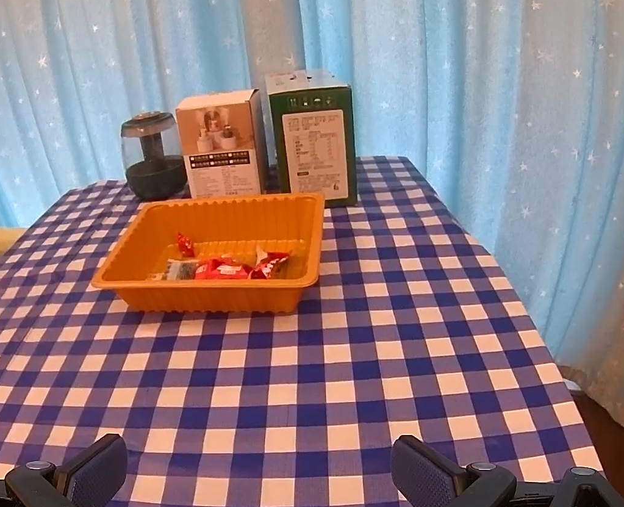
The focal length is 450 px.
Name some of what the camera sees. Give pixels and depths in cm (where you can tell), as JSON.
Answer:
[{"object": "snacks", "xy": [224, 269]}, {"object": "curtain", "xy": [565, 152], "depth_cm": 90.7}, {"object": "tray", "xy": [138, 238], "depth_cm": 62.5}]

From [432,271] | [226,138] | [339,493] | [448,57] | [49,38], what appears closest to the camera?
[339,493]

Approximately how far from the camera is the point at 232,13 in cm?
100.2

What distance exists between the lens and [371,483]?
13.35 inches

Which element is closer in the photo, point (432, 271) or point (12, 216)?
point (432, 271)

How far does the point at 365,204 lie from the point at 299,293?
314 mm

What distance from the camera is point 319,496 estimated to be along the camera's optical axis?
1.087ft

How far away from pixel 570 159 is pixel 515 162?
0.133 meters

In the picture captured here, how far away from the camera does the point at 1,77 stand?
1.142 m

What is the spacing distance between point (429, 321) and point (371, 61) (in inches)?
25.12

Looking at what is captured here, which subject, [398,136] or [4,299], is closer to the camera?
[4,299]

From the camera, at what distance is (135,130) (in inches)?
32.49

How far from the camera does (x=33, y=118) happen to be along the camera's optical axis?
1.194 m

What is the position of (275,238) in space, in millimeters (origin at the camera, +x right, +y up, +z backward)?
(-54, 22, -680)

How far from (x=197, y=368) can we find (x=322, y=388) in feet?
0.451

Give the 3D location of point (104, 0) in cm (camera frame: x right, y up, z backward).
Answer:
(-49.8, 67.8, -95.8)

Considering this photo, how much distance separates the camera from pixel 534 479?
0.324 metres

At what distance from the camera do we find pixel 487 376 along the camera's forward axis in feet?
1.428
